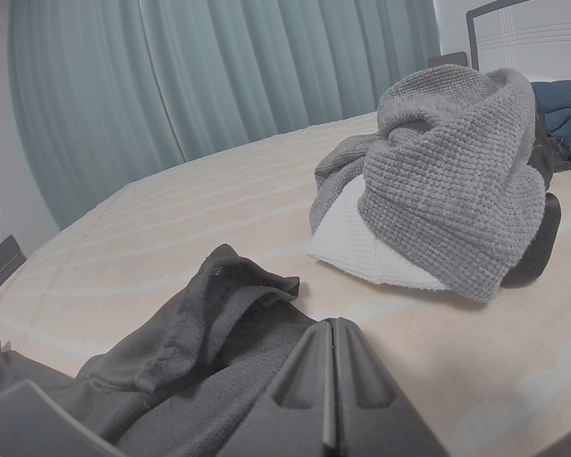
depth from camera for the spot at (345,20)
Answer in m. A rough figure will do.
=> 0.85 m.
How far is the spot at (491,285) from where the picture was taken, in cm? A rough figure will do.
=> 7 cm.
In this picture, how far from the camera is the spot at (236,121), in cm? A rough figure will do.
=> 116 cm.
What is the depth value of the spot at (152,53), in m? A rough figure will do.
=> 0.99 m.
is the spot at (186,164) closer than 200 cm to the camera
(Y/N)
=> Y.
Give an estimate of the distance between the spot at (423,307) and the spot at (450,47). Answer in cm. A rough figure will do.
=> 156 cm.
